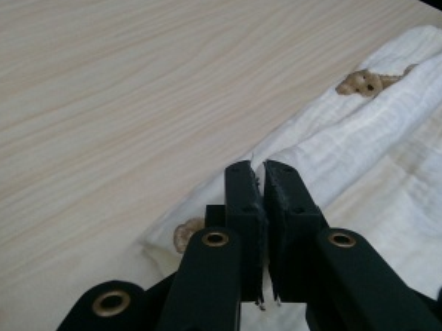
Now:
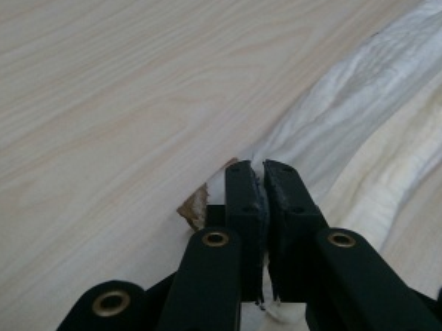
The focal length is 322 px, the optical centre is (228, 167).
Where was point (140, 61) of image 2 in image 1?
[187, 130]
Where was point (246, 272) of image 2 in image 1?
on the gripper
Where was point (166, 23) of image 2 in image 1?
[212, 91]
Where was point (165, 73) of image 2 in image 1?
[212, 145]
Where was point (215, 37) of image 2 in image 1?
[260, 111]
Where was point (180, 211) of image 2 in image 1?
hidden
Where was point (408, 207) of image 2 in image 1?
out of view
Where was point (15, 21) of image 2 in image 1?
[63, 77]
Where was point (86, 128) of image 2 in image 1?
[135, 200]
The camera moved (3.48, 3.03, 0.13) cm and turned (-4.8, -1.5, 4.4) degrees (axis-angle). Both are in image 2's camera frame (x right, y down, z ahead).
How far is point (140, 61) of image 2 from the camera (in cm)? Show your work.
In image 1: (187, 130)
Lens distortion: small
Without the rotation = (187, 130) rotated by (4.8, 1.5, -4.4) degrees = (191, 106)
Disparity in x = 191 - 140 = 51 px
Pixels from centre = 191 - 228 = -37 px
Depth = (focal length × move right - pixels from centre × move ahead) / disparity = (322 × 3.48 - (-37) × 0.13) / 51 = (1120.56 - (-4.81)) / 51 = 1125.37 / 51 = 22.1 cm
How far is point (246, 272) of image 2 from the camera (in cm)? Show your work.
In image 1: it moves with the camera, so can't triangulate
Depth ≈ 7.9 cm
